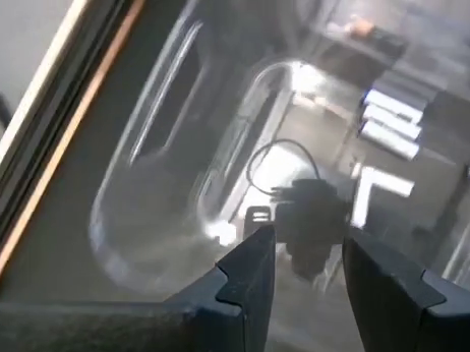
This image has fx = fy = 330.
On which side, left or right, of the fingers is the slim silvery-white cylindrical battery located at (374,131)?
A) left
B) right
B
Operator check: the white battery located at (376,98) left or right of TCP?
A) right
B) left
A
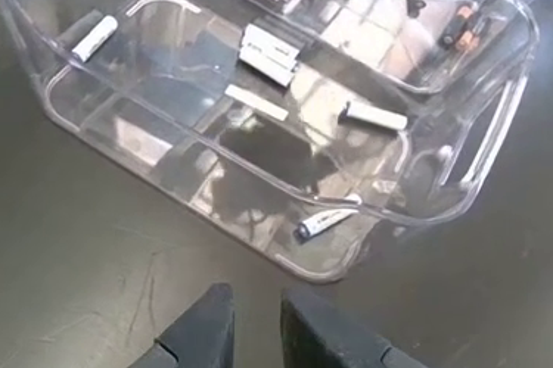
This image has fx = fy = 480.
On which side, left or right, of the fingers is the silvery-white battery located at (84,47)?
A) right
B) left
B
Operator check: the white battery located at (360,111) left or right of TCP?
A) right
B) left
A
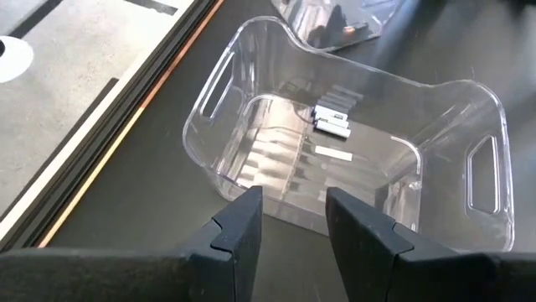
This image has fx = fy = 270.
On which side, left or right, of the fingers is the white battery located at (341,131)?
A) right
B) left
A
